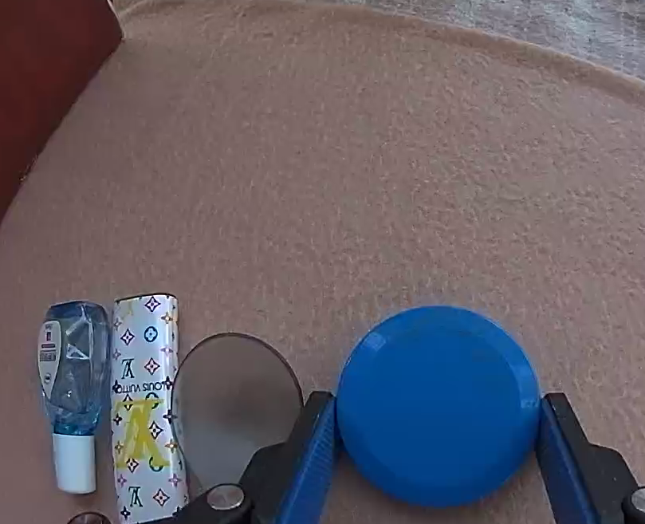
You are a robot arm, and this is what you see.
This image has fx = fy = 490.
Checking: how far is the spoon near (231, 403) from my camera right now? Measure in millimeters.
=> 131 millimeters
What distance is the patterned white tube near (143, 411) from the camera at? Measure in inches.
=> 4.9 inches
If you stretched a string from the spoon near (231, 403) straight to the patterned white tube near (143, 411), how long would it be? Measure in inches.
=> 1.0 inches
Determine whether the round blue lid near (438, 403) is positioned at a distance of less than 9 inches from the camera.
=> yes
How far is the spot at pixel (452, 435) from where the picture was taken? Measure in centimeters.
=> 10.5 centimeters
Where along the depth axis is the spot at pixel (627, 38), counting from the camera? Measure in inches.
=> 6.5 inches
